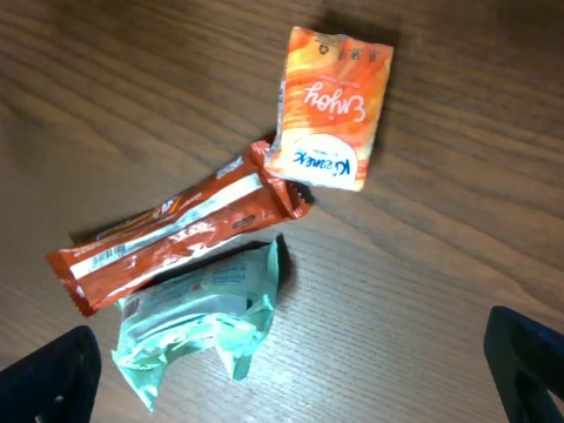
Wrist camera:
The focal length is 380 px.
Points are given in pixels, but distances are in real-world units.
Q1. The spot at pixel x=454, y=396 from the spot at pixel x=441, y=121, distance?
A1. 16.4 cm

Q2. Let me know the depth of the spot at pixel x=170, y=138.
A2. 24.5 cm

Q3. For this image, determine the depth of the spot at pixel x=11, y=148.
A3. 27.6 cm

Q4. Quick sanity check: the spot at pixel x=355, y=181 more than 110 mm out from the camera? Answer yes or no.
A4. Yes

